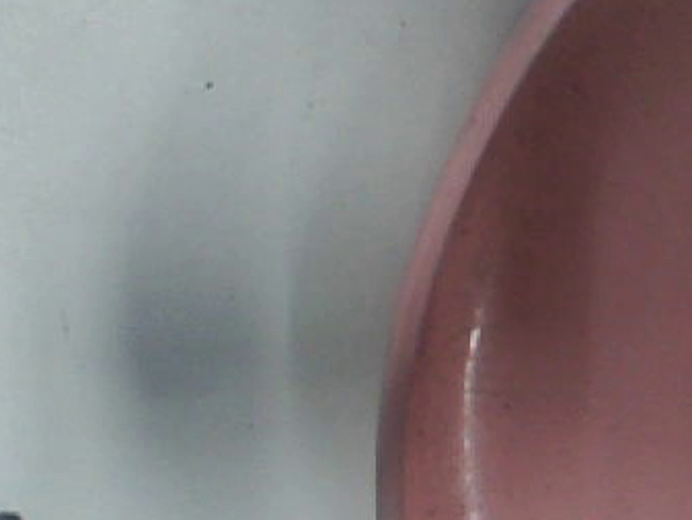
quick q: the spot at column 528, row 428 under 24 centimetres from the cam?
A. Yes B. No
A
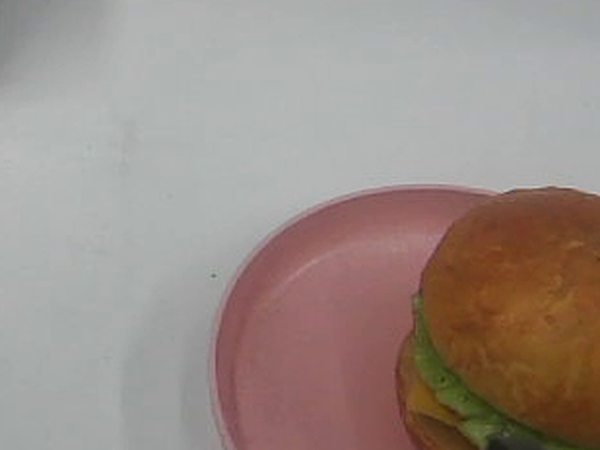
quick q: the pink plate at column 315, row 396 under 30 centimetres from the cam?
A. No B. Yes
A
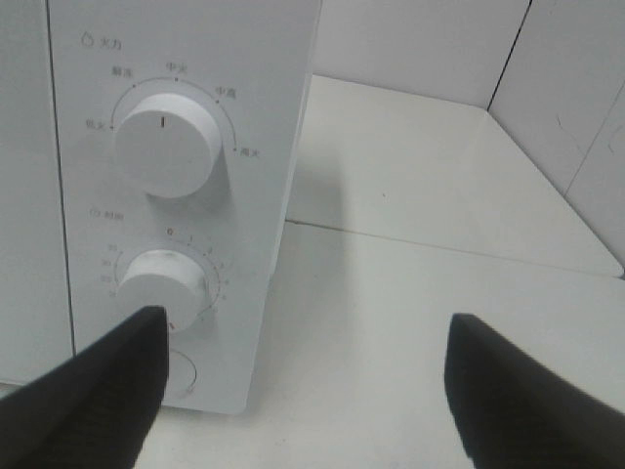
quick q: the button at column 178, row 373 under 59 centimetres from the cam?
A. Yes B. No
A
